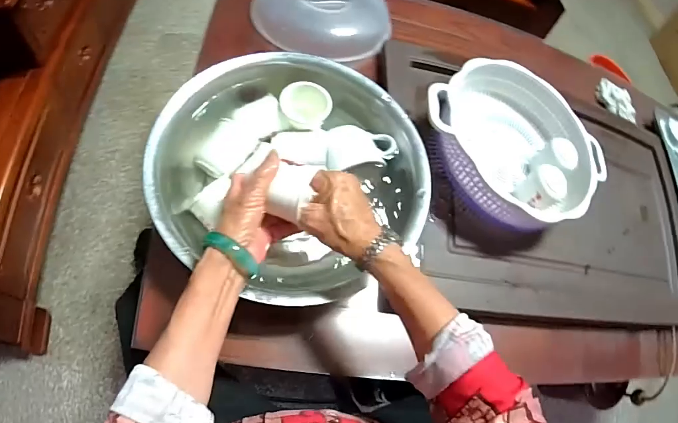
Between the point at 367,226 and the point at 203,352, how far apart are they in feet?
0.62

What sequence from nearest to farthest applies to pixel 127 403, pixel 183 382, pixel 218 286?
pixel 127 403 → pixel 183 382 → pixel 218 286

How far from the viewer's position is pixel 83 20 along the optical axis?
3.135 ft

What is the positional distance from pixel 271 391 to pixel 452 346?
79.3 centimetres

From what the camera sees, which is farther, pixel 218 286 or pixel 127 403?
pixel 218 286

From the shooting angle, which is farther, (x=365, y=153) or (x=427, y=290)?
(x=365, y=153)

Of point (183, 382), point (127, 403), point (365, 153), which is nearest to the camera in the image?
point (127, 403)

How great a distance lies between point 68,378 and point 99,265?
12.87 inches

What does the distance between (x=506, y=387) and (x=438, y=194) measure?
0.36 meters

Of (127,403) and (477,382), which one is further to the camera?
(477,382)

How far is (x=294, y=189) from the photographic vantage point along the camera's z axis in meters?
0.40

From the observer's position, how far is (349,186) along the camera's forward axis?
39.9cm

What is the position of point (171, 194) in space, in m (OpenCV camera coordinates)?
(-0.205, -0.024, 0.476)

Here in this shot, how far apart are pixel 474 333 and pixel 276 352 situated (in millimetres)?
258

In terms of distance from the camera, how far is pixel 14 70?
0.78m

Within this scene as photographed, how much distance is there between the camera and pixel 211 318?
34.6 centimetres

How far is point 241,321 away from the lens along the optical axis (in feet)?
2.11

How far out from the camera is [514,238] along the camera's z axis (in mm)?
580

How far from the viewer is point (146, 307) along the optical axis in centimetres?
47.6

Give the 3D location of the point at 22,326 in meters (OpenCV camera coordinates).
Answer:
(-0.764, 0.268, 0.748)

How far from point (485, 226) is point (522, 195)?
3.48 inches

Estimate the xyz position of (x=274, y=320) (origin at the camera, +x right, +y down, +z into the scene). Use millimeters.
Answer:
(-100, 173, 625)

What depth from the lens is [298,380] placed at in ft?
3.27
